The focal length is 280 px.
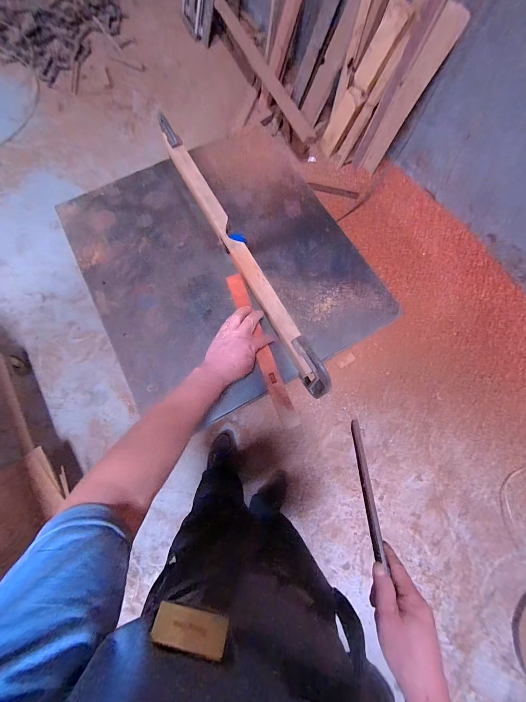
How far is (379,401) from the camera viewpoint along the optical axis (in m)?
1.301

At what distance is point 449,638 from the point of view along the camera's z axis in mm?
1077

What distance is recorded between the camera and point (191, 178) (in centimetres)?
63.6

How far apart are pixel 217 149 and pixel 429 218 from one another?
1268mm

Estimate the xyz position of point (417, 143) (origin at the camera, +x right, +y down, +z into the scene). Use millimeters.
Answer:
(755, -1014, 1359)

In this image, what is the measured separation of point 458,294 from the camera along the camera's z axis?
139.4 cm

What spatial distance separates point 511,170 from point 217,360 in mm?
1537

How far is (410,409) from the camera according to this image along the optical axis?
50.93 inches

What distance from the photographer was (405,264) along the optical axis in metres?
1.452

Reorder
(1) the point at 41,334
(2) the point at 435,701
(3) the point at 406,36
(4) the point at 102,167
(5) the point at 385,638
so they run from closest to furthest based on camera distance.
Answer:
(2) the point at 435,701 → (5) the point at 385,638 → (3) the point at 406,36 → (1) the point at 41,334 → (4) the point at 102,167

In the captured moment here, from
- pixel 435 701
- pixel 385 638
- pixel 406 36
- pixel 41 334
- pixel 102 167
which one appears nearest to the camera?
pixel 435 701

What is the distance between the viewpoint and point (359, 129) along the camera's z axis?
4.707ft

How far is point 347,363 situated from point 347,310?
2.585 ft

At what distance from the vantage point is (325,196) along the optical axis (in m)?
1.489

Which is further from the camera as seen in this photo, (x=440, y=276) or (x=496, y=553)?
(x=440, y=276)

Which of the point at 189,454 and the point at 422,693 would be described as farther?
the point at 189,454

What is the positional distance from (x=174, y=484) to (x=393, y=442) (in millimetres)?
992

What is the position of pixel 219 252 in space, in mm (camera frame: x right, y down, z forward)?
(-97, -221, 623)

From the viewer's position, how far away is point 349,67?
133.8 centimetres

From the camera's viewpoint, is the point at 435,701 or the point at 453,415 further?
the point at 453,415

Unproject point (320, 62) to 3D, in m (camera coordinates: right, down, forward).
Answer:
(0.301, -1.507, 1.455)

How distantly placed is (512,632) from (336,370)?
3.862ft

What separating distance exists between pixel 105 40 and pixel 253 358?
2.596 m
